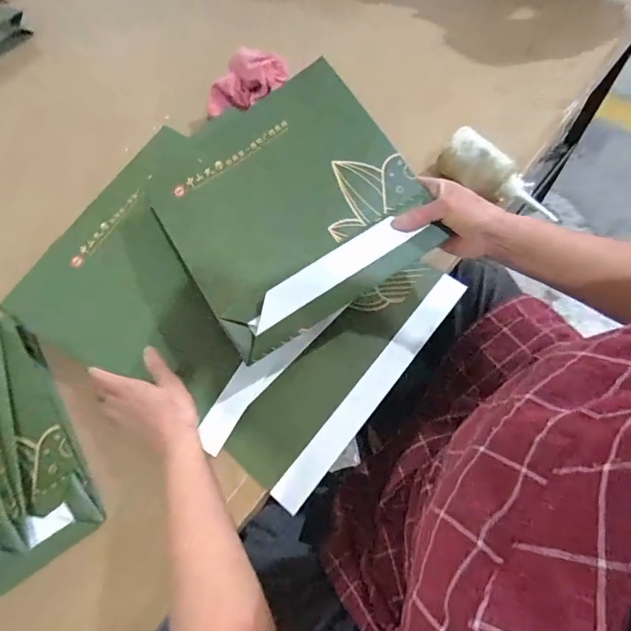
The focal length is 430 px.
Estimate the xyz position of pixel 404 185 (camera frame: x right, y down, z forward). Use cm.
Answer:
(9.8, -14.5, 46.6)

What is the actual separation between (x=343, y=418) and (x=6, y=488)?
331mm

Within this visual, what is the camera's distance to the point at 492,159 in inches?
21.38

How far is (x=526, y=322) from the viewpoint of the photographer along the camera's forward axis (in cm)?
55.4

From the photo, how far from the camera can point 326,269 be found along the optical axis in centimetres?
43.4

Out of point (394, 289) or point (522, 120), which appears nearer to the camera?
point (394, 289)

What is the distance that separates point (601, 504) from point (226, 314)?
13.06 inches

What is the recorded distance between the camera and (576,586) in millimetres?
155

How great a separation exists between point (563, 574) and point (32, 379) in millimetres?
512

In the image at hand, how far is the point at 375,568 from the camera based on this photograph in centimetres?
45.0

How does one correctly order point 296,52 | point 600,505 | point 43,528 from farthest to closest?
point 296,52, point 43,528, point 600,505

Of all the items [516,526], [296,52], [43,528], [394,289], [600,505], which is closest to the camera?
[600,505]

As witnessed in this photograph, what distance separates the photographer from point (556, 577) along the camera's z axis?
160 millimetres

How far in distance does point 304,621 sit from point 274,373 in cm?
26.2

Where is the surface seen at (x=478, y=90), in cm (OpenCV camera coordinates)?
(28.2, -39.2, 72.5)

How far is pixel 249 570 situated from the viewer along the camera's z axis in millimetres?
352

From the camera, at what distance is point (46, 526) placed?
0.406 metres

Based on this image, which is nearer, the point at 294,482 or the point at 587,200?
the point at 294,482

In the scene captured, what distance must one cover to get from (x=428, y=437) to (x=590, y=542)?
360 millimetres

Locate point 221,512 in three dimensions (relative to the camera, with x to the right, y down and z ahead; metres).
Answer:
(-0.082, 0.170, 0.378)

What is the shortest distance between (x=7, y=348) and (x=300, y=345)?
1.080ft

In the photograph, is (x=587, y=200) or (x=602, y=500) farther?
(x=587, y=200)

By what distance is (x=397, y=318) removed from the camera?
53.2 cm
